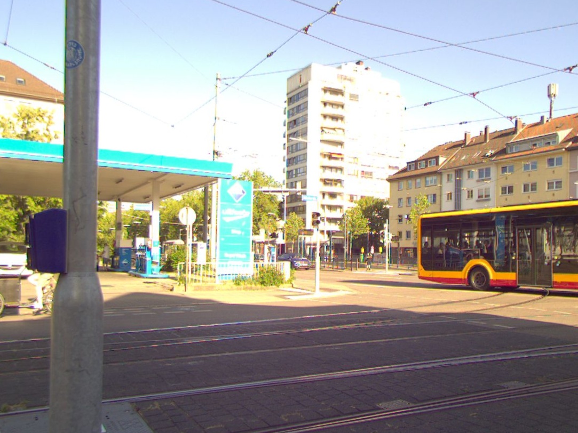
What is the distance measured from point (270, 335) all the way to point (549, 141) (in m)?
67.1

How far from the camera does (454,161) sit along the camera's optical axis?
258 feet

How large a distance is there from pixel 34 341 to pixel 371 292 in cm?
1226

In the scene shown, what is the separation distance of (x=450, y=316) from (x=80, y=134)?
1033cm

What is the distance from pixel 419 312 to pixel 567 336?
3686 millimetres

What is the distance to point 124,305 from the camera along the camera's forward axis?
13.6 meters

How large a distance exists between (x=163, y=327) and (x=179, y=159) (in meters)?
15.2

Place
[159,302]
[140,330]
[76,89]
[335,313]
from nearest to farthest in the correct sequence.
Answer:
[76,89], [140,330], [335,313], [159,302]

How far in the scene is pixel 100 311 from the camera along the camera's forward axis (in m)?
12.0

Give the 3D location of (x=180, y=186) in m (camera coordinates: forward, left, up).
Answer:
(30.10, 6.14, 1.59)

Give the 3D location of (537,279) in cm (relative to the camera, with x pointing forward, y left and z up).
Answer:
(1858, -896, -217)

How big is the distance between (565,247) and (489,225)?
4956 mm

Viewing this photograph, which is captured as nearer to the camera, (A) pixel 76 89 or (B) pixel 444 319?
(A) pixel 76 89

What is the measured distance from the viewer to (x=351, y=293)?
57.8ft

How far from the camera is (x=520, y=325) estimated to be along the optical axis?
952cm

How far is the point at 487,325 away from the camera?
380 inches

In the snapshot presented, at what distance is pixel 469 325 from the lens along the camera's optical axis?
9534 millimetres

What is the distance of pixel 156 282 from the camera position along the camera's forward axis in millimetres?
20172

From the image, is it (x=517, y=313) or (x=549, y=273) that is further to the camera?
(x=549, y=273)

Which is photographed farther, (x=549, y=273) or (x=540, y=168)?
(x=540, y=168)

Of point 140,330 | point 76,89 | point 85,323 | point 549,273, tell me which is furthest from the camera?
point 549,273

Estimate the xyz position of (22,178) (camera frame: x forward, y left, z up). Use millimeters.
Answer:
(28712, 14182, 1872)

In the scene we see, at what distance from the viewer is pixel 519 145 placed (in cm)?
6939
